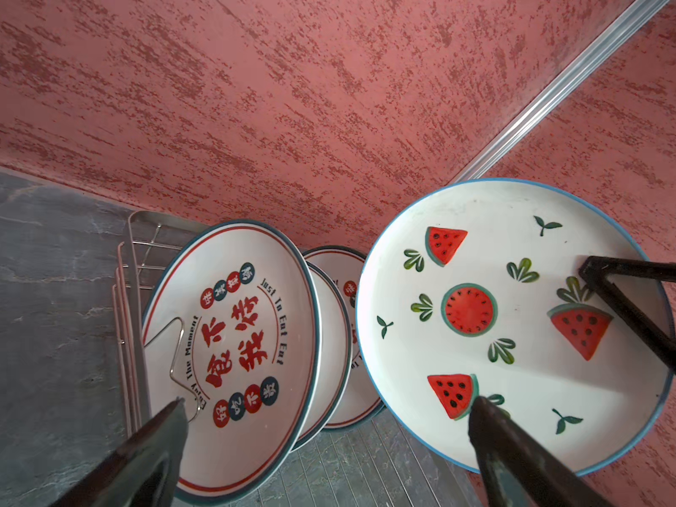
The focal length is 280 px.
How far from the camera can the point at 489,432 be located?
85 mm

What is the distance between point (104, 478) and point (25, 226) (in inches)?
14.34

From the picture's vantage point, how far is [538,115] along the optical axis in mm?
682

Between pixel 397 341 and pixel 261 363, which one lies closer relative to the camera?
pixel 261 363

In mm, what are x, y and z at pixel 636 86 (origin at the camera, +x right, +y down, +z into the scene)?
(602, -315, 595)

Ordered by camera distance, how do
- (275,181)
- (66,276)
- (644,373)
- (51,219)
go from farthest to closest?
(275,181) → (51,219) → (66,276) → (644,373)

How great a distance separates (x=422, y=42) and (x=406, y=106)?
94 mm

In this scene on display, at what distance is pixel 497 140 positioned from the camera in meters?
0.711

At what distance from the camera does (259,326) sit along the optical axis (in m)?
0.233

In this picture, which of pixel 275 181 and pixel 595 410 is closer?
pixel 595 410

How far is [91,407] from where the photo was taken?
23.7cm

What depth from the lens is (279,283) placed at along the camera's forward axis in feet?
0.768

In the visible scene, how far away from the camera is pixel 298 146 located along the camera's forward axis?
0.478 metres

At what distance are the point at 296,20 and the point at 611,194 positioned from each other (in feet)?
2.169

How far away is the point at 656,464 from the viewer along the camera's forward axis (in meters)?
0.487

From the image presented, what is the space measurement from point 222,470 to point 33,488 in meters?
0.129

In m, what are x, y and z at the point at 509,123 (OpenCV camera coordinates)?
(0.409, -0.291, 0.695)

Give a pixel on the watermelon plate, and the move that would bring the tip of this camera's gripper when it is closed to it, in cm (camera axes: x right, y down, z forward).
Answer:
(490,307), offset (12.8, -0.9, 14.2)
